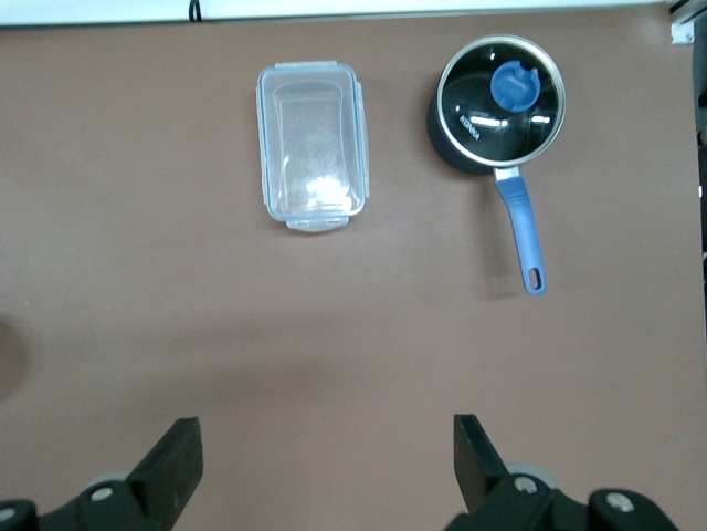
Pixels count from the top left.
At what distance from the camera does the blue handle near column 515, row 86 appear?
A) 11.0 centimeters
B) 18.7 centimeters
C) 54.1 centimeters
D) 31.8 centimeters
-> C) 54.1 centimeters
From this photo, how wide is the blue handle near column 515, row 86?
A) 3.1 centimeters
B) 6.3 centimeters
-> B) 6.3 centimeters
